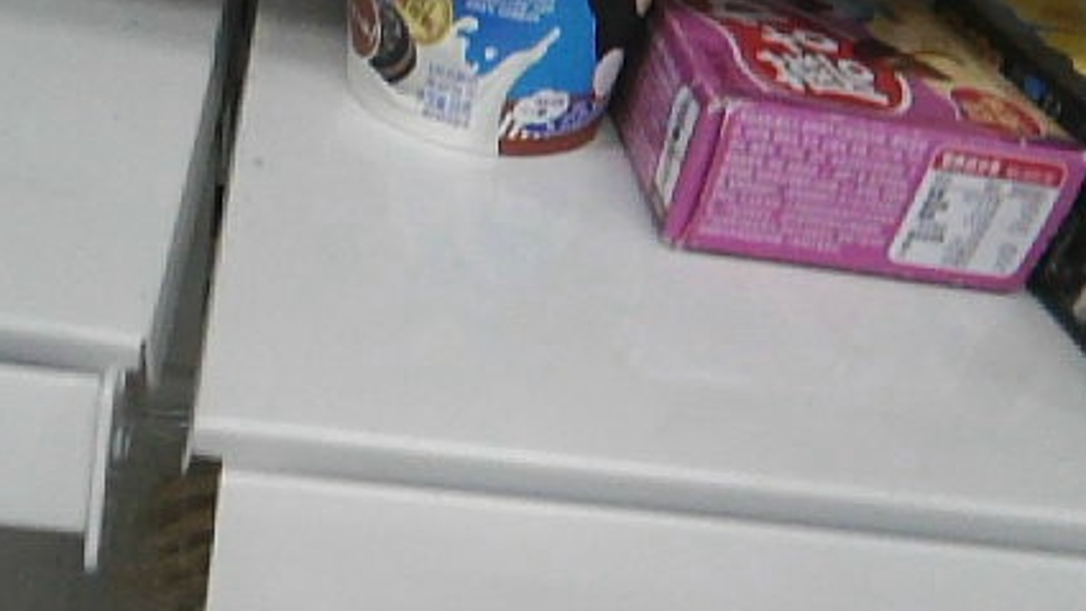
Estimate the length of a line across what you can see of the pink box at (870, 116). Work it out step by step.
True size ≈ 10.3 cm
Edge pixels: (626, 82), (1082, 146)
Size in the image = √((1082 − 626)² + (146 − 82)²) = 460 px
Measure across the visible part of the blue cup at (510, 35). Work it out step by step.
True size ≈ 6.8 cm
Edge pixels: (348, 35), (632, 35)
Size in the image = 632 − 348 = 284 px
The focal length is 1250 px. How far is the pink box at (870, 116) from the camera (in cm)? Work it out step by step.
Depth = focal length × true size / size in the image = 1250 × 10.3 / 460 = 28.0 cm
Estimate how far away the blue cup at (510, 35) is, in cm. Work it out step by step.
Depth = focal length × true size / size in the image = 1250 × 6.8 / 284 = 29.9 cm
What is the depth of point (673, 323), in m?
0.256
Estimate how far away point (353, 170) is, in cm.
28.3
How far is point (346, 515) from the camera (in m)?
0.200
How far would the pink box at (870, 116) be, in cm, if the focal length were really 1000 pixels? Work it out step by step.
Depth = focal length × true size / size in the image = 1000 × 10.3 / 460 = 22.4 cm
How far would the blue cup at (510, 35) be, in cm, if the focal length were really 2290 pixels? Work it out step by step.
Depth = focal length × true size / size in the image = 2290 × 6.8 / 284 = 54.8 cm
